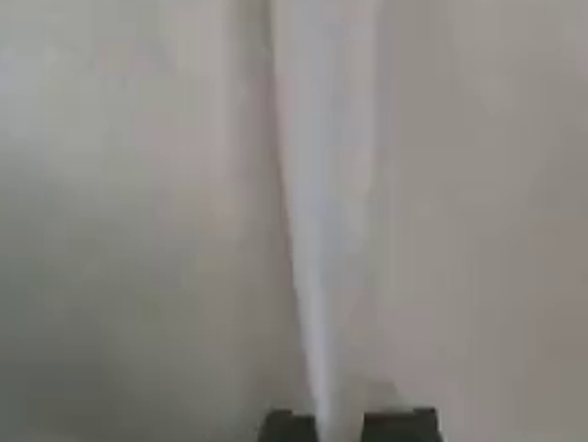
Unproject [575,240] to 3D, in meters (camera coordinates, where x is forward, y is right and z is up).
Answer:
(0.188, 0.064, -0.005)

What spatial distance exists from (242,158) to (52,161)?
0.035 meters

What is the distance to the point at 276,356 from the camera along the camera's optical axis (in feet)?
0.576

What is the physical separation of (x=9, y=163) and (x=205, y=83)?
38 mm

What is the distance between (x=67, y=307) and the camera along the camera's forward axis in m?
0.169

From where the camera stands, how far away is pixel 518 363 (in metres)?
0.189

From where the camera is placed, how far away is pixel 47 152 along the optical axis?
166 millimetres

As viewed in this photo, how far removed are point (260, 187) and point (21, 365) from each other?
0.056 meters

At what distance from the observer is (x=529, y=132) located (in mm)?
184

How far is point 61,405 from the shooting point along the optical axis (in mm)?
171

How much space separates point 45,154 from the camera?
0.166 m

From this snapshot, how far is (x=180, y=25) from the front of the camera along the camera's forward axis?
16.7cm

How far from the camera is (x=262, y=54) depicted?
172 millimetres

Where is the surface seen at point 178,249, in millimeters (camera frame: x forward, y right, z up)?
(171, -22, -5)

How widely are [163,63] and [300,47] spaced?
2.7cm

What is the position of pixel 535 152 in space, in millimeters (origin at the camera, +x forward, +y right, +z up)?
(185, 53, 15)

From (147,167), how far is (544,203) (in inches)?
3.36

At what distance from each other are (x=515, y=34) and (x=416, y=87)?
0.025 metres
